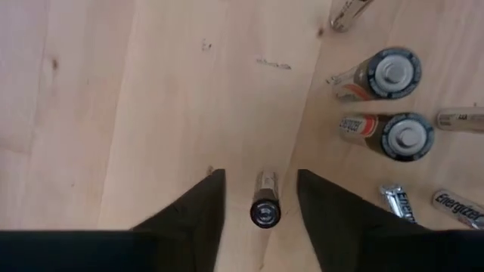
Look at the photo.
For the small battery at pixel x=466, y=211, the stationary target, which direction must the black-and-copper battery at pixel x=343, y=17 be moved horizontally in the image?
Right

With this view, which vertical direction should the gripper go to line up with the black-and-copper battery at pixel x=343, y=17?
Up

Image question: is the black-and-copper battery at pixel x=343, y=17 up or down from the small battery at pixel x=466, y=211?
Up

